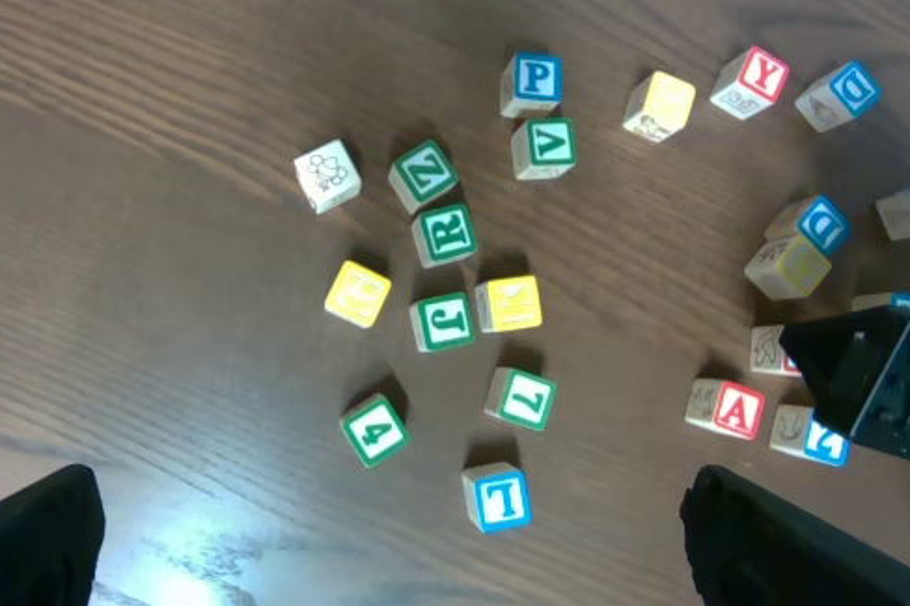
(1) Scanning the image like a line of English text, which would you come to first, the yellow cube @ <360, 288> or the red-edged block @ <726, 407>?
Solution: The yellow cube
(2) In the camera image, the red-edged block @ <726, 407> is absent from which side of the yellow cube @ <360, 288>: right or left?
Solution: Left
